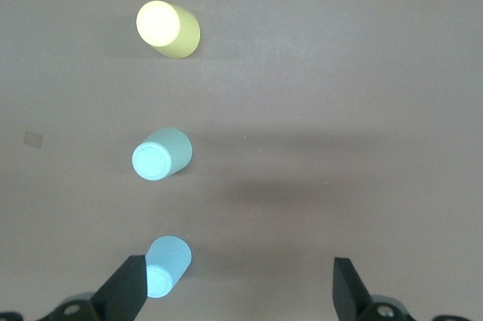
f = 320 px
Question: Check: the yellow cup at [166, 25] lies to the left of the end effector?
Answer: yes

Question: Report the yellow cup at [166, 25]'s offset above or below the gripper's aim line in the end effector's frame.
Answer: 190 mm up

